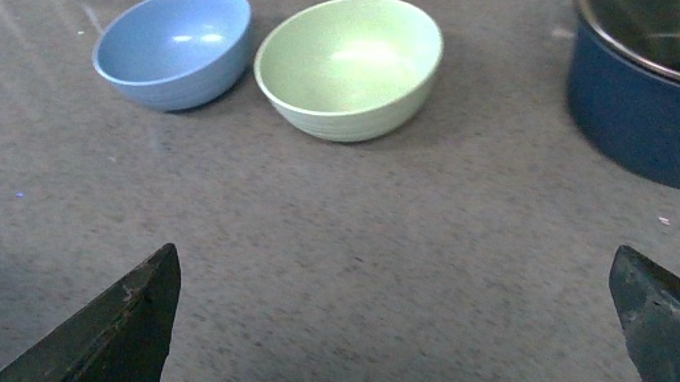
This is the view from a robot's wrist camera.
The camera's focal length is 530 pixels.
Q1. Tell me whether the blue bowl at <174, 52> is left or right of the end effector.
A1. left

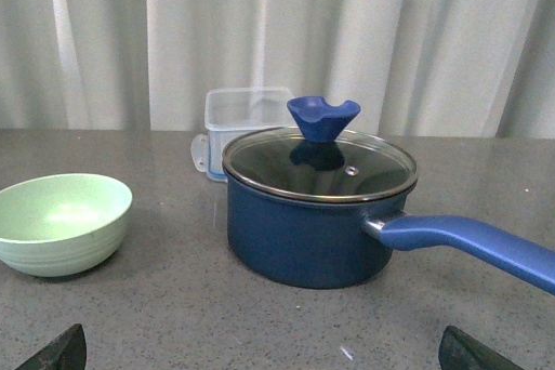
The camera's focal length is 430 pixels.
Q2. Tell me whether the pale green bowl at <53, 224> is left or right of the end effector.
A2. left

